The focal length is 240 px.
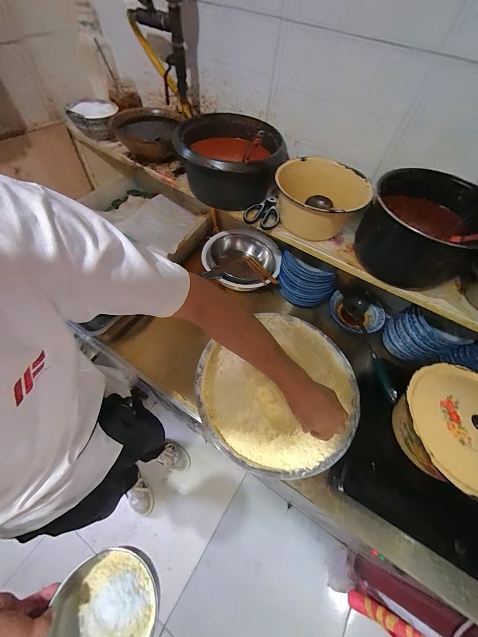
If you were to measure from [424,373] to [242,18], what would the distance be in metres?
0.85

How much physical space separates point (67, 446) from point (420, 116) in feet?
2.91

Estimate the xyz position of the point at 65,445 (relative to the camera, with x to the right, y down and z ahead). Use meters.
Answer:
(-0.261, 0.192, 0.364)

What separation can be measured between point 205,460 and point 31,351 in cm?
124.9

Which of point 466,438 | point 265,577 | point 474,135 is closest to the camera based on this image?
point 466,438

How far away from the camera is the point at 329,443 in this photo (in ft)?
1.62

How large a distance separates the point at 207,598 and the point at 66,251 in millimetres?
1443

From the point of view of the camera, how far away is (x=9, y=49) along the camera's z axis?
0.63 metres

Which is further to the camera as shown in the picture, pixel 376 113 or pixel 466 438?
pixel 376 113

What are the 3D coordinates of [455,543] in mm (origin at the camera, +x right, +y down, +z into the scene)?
(418, 434, 465)

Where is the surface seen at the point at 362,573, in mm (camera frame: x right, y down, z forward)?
(528, 1088, 1029)

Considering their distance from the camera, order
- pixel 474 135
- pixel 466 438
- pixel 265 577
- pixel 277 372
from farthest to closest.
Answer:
1. pixel 265 577
2. pixel 474 135
3. pixel 466 438
4. pixel 277 372

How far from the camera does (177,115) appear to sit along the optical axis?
76.2 centimetres

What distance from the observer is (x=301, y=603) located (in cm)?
102.2

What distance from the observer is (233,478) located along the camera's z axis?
1227 mm

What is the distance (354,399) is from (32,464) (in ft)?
1.92

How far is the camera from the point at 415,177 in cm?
48.7

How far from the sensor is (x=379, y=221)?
53.1cm

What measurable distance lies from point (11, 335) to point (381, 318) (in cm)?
84.0

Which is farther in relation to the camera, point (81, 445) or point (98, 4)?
point (98, 4)

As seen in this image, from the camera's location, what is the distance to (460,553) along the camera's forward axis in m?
0.46

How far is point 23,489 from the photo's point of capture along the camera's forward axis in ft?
1.12
